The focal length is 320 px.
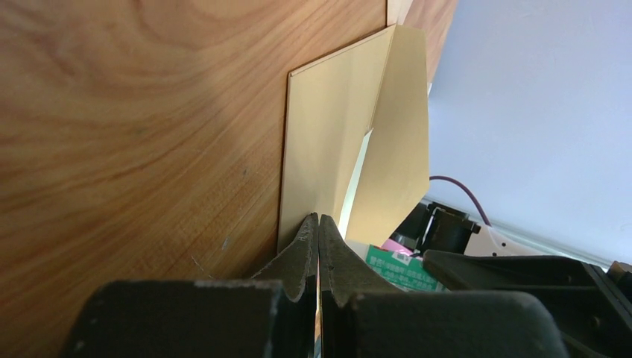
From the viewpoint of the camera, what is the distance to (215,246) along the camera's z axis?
82 mm

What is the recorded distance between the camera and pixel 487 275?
17.6 cm

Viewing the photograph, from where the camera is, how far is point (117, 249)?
0.053m

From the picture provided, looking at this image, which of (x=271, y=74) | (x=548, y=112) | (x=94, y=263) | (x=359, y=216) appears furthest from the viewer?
(x=548, y=112)

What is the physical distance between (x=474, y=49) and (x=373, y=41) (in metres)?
0.580

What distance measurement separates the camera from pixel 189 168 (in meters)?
0.062

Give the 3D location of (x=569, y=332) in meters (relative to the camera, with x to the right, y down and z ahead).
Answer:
(0.112, 0.068, 0.144)

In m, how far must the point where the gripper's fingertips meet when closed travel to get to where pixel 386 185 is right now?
0.088

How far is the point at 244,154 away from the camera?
0.080 meters

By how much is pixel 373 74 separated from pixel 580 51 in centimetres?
59.4

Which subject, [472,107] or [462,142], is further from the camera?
[462,142]

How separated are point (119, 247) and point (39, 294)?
0.039ft

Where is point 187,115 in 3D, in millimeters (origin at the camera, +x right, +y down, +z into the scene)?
(-24, -12, 57)

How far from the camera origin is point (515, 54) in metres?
0.593

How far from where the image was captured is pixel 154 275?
6.4cm

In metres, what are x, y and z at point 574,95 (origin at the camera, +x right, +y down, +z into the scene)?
(0.471, -0.161, 0.593)

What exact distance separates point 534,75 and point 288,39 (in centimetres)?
68.4

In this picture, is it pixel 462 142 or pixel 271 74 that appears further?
pixel 462 142

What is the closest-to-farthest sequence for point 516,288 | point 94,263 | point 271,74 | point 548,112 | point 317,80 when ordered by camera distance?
1. point 94,263
2. point 271,74
3. point 317,80
4. point 516,288
5. point 548,112

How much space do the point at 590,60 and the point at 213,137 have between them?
0.715m

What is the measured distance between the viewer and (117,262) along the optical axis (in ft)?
0.177

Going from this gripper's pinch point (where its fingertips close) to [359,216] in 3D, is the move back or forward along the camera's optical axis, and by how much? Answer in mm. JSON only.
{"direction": "forward", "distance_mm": 87}

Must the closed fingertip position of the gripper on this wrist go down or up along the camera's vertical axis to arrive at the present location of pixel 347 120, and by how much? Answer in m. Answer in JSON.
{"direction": "up", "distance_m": 0.046}

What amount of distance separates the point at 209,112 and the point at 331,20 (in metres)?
0.057

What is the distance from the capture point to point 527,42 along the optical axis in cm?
57.3

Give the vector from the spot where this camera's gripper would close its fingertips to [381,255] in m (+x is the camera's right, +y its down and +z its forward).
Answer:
(0.038, 0.027, 0.047)
